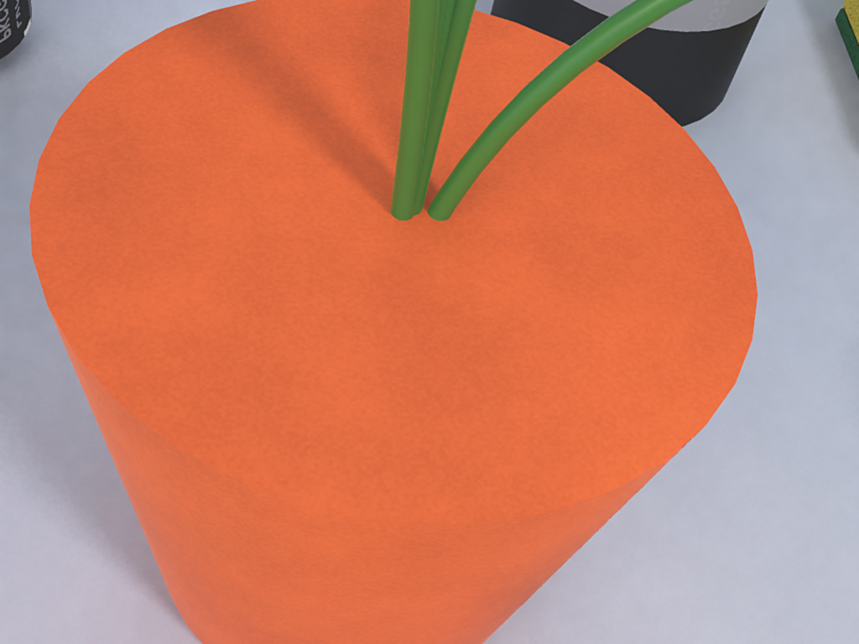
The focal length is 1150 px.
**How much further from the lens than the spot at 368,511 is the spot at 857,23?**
Approximately 27.5 centimetres.

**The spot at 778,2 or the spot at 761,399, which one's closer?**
It looks like the spot at 761,399 is nearer.

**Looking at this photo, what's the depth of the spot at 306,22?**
Estimated at 21.6 centimetres.

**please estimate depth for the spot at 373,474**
It's about 15.5 centimetres away.

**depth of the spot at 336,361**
16.6 centimetres or so.

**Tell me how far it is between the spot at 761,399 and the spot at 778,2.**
The distance is about 20.1 centimetres.

